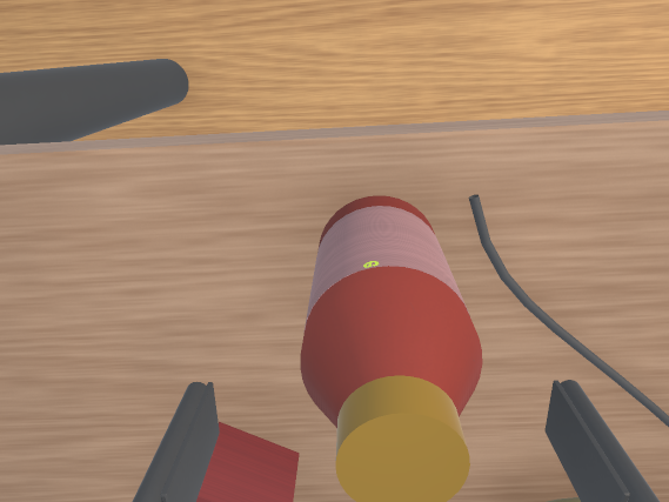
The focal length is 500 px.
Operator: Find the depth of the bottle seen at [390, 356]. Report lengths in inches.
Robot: 4.9
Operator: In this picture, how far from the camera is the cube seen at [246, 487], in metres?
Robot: 0.239
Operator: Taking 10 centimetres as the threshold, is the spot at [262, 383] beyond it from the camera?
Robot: yes
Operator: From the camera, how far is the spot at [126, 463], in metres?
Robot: 0.280
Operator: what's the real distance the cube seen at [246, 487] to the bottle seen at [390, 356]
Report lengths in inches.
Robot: 6.1
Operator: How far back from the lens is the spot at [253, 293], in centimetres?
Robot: 23.6
